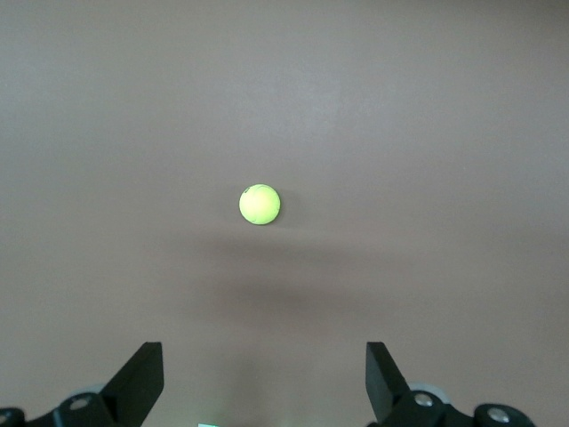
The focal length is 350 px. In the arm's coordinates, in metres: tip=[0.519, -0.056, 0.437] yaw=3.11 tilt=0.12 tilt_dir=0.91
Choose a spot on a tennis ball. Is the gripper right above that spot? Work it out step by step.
Tennis ball: pixel (260, 202)
Going straight down, the gripper lands at: (299, 206)
Gap right in the picture ≈ -0.060 m
Gap up in the picture ≈ 0.015 m
Picture right, in the arm's axes = (cos(yaw), sin(yaw)) = (cos(3.11), sin(3.11)) = (-1.000, 0.032)
Picture up, in the arm's axes = (-sin(yaw), cos(yaw)) = (-0.032, -1.000)
Move = gap right × picture right + gap up × picture up = -0.060 × (-1.000, 0.032) + 0.015 × (-0.032, -1.000) = (0.060, -0.017) m
Goal = tip + move = (0.519, -0.056) + (0.060, -0.017) = (0.579, -0.073) m
Distance to move = √(0.060² + (-0.017)²) = 0.062 m
Lined up (within 0.02 m)? 0.062 ≥ 0.02, so no
